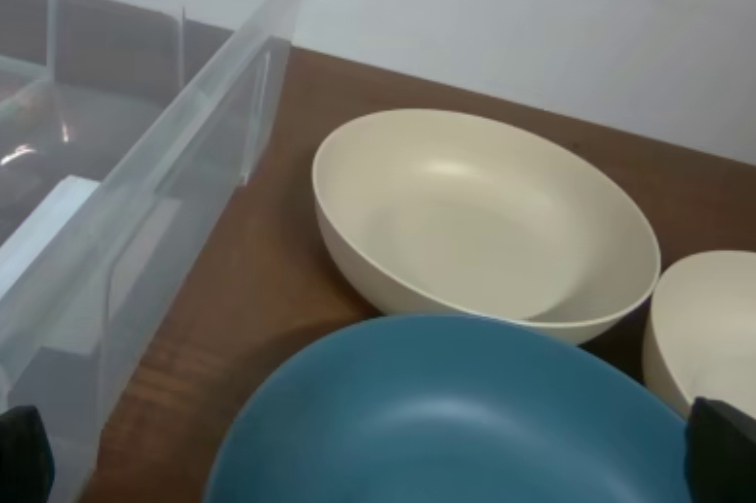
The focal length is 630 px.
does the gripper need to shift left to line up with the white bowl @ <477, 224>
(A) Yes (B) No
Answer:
B
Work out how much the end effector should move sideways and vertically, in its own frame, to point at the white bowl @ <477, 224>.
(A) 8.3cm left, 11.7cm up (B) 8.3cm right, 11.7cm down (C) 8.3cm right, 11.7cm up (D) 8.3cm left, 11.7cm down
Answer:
B
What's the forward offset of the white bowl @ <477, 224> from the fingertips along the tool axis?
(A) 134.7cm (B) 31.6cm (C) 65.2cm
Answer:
B
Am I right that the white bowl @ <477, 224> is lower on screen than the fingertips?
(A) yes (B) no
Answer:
B
